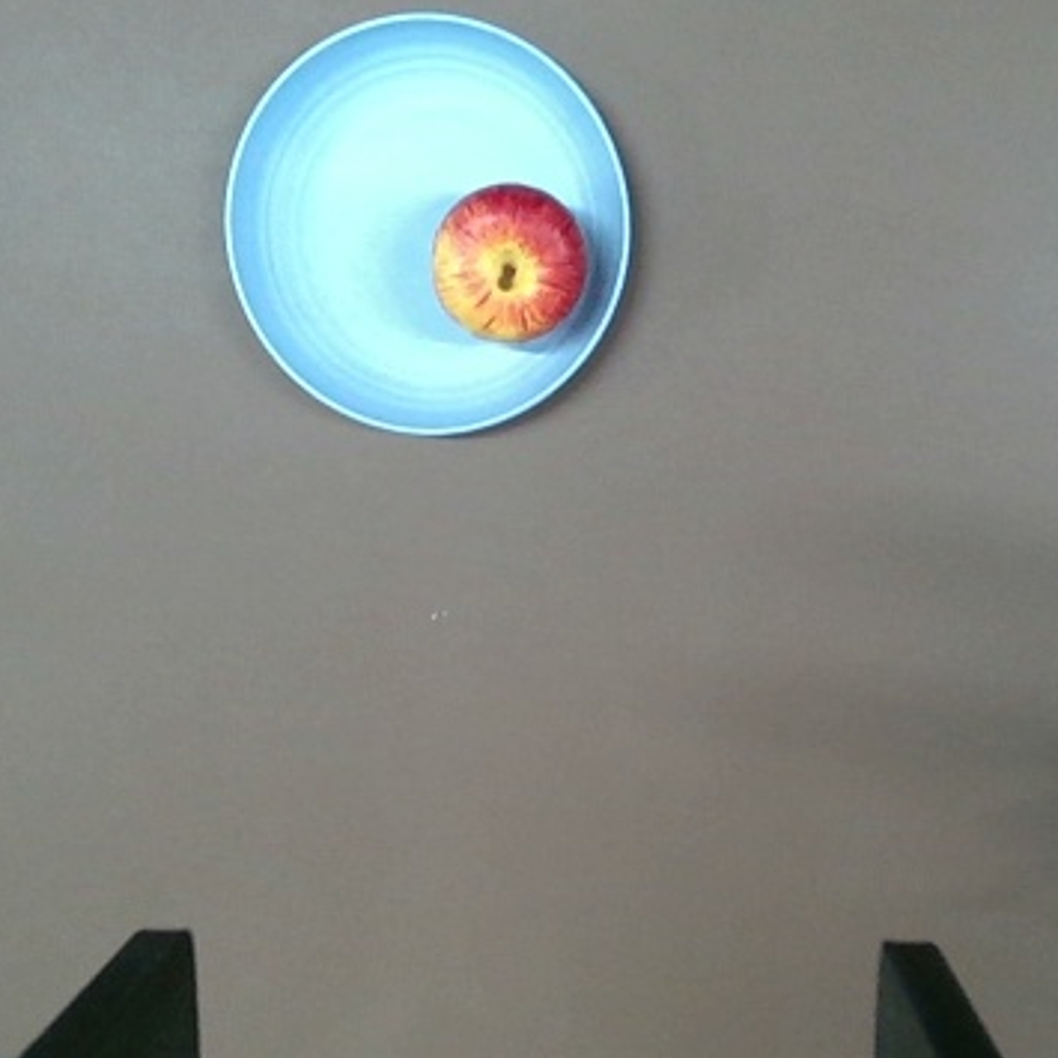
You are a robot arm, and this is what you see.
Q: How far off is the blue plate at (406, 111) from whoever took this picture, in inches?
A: It's roughly 22.4 inches from the lens.
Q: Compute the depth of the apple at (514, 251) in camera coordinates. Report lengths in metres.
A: Its depth is about 0.520 metres.
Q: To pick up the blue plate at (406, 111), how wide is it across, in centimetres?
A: roughly 20.0 centimetres
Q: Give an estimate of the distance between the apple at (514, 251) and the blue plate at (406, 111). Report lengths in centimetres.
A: 11.2 centimetres
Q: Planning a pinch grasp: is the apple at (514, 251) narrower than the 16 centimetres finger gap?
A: Yes.
